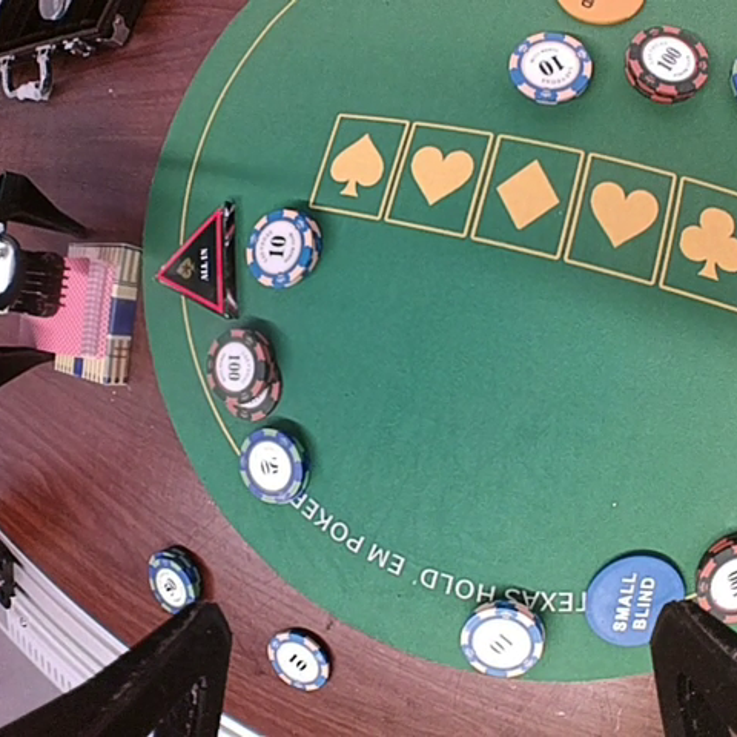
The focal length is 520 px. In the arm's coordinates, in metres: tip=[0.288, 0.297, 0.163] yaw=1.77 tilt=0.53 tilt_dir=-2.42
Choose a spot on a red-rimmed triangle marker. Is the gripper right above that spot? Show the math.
Red-rimmed triangle marker: pixel (200, 269)
Spot straight below the gripper: (530, 494)
Gap right in the picture ≈ -0.177 m
Gap up in the picture ≈ 0.118 m
Picture right, in the arm's axes = (cos(yaw), sin(yaw)) = (cos(1.77), sin(1.77)) = (-0.198, 0.980)
Picture up, in the arm's axes = (-sin(yaw), cos(yaw)) = (-0.980, -0.198)
Move = gap right × picture right + gap up × picture up = -0.177 × (-0.198, 0.980) + 0.118 × (-0.980, -0.198) = (-0.081, -0.197) m
New position = tip + move = (0.288, 0.297) + (-0.081, -0.197) = (0.207, 0.100) m
Length of the move = √((-0.081)² + (-0.197)²) = 0.213 m
Lined up (within 0.02 m)? 0.213 ≥ 0.02, so no
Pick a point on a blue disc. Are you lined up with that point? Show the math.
Blue disc: pixel (634, 596)
Spot straight below the gripper: (530, 494)
Gap right in the picture ≈ 0.051 m
Gap up in the picture ≈ -0.050 m
Picture right, in the arm's axes = (cos(yaw), sin(yaw)) = (cos(1.77), sin(1.77)) = (-0.198, 0.980)
Picture up, in the arm's axes = (-sin(yaw), cos(yaw)) = (-0.980, -0.198)
Move = gap right × picture right + gap up × picture up = 0.051 × (-0.198, 0.980) + (-0.050) × (-0.980, -0.198) = (0.039, 0.060) m
New position = tip + move = (0.288, 0.297) + (0.039, 0.060) = (0.327, 0.357) m
Length of the move = √(0.039² + 0.060²) = 0.072 m
Lined up (within 0.02 m)? 0.072 ≥ 0.02, so no
